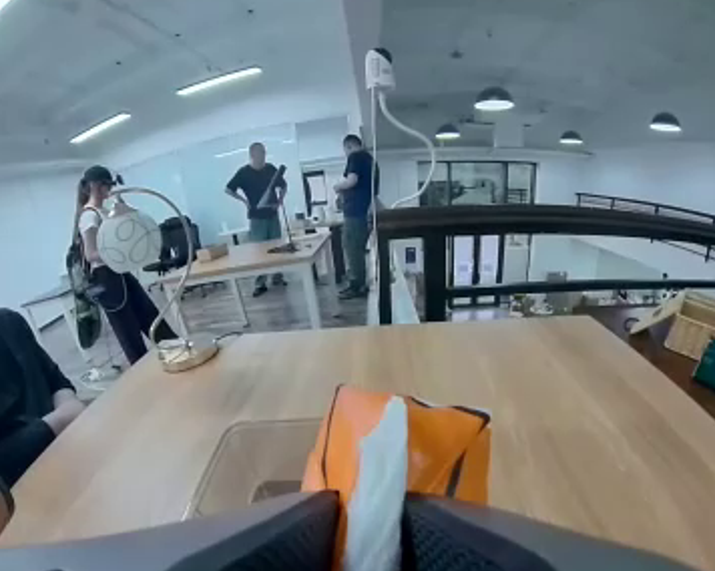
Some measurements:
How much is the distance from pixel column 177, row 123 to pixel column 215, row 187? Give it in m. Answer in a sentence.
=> That's roughly 1.31 m.
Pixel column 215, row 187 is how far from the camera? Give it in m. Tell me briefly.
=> Close to 5.00 m.
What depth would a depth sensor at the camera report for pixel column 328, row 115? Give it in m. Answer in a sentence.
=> Pixel column 328, row 115 sits about 4.65 m away.
